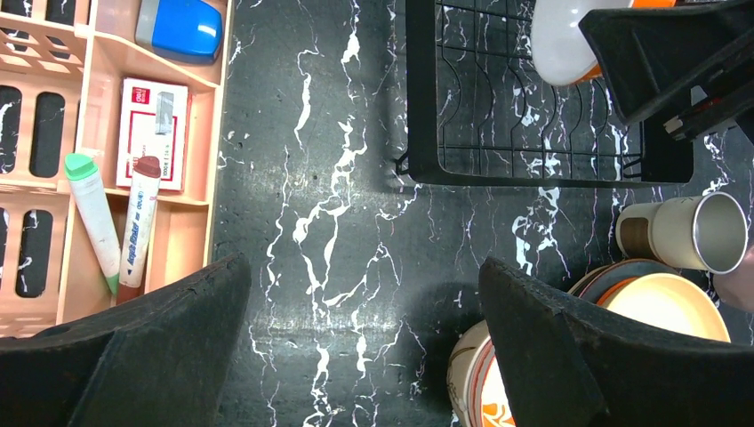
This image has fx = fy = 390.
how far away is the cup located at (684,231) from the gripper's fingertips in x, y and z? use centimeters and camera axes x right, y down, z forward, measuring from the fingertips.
(29.4, -0.4, 20.3)
